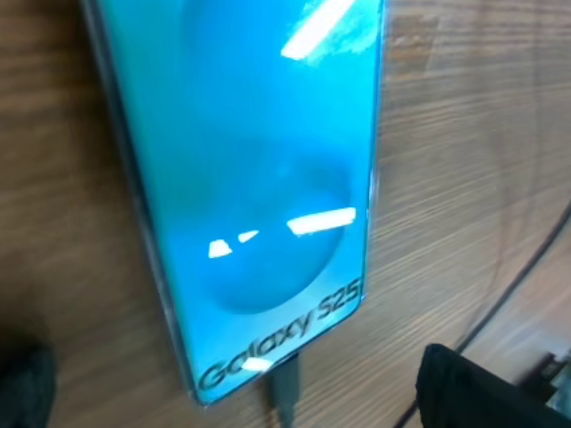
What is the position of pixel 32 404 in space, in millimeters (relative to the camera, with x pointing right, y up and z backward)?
(-50, -38, -80)

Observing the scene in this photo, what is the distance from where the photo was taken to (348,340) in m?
0.184

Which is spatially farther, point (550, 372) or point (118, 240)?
point (550, 372)

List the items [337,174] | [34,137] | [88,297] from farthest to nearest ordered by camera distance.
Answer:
[337,174] > [88,297] > [34,137]

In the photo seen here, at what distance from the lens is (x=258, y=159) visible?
97mm

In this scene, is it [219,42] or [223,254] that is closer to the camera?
[219,42]

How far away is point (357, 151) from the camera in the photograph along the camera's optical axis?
0.119 metres

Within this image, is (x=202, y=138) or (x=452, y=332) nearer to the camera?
(x=202, y=138)

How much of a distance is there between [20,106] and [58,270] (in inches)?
1.37

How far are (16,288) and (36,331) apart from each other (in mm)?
12

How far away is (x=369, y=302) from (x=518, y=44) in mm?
119

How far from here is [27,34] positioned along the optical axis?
6.8 cm

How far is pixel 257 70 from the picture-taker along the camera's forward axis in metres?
0.087

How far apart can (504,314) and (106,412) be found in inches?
11.74

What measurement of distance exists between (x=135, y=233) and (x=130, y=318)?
0.078 feet

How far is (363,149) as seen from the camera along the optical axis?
12.1 centimetres

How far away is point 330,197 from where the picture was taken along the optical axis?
0.394ft

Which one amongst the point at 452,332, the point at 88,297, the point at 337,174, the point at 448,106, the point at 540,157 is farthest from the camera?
the point at 452,332

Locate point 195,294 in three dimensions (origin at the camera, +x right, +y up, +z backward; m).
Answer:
(-0.021, -0.019, -0.102)

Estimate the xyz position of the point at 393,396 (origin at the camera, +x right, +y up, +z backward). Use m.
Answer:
(0.059, -0.101, -0.246)

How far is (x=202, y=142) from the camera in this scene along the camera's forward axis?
86 mm

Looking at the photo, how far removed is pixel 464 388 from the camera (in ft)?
0.264

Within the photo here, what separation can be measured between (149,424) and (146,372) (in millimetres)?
21
